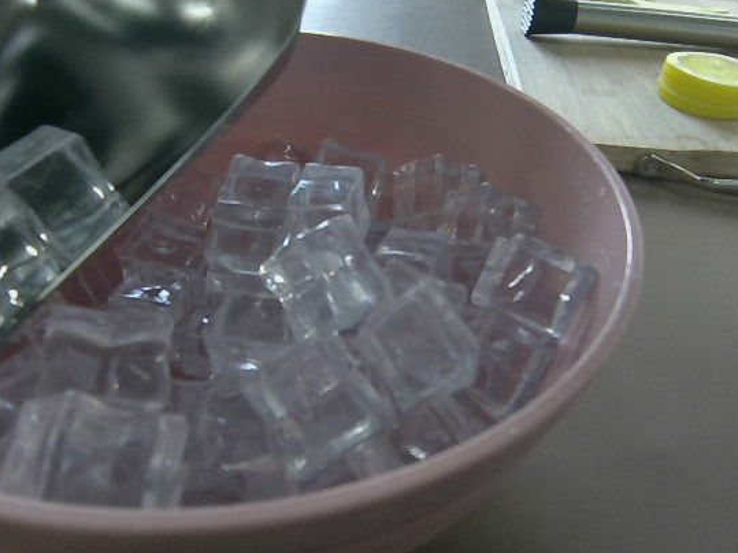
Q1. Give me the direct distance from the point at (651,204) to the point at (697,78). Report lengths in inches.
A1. 4.2 inches

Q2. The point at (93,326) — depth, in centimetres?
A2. 14.1 centimetres

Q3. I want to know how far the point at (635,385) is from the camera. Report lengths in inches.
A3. 9.6 inches

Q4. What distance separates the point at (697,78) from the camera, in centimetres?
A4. 39.0 centimetres

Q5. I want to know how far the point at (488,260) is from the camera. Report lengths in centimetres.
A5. 18.2 centimetres

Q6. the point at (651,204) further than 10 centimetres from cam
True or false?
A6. true

